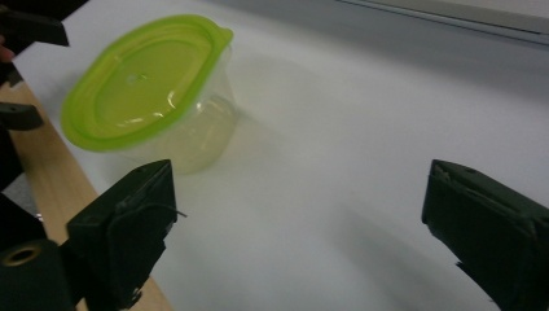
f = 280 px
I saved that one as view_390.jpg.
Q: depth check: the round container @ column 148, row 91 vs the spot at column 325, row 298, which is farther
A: The round container @ column 148, row 91.
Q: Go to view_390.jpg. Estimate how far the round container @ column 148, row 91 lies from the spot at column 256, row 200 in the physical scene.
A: ~3.6 inches.
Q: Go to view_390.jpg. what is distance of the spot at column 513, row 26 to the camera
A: ~6.5 inches.
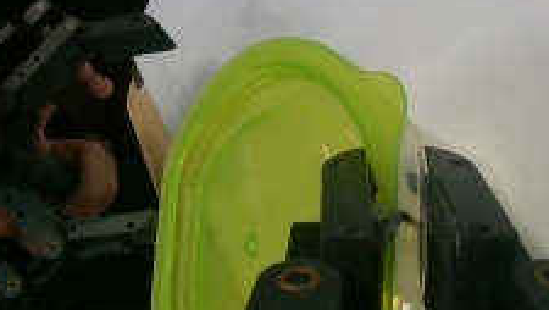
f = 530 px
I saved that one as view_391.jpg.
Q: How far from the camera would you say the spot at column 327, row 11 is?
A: ~9.9 inches.
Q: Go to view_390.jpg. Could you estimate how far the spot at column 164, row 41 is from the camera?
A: ~7.3 inches.
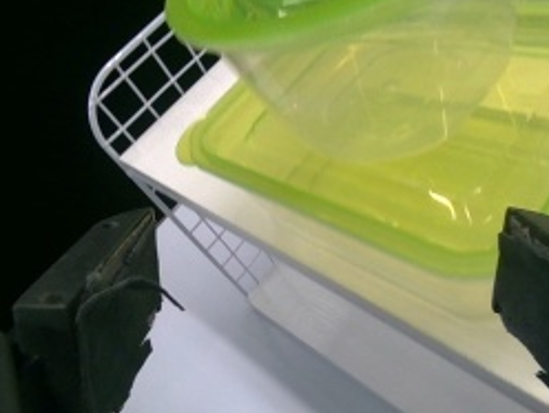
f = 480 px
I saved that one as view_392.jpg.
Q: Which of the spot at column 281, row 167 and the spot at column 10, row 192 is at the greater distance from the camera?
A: The spot at column 10, row 192.
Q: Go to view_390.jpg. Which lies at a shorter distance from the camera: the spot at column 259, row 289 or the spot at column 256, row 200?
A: The spot at column 259, row 289.
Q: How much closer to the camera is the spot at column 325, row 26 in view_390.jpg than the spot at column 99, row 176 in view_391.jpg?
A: 2.8 inches.
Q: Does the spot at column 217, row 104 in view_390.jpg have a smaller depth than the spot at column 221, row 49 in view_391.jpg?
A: Yes.
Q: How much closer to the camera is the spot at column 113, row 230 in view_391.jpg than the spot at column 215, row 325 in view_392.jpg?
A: 9.4 inches.
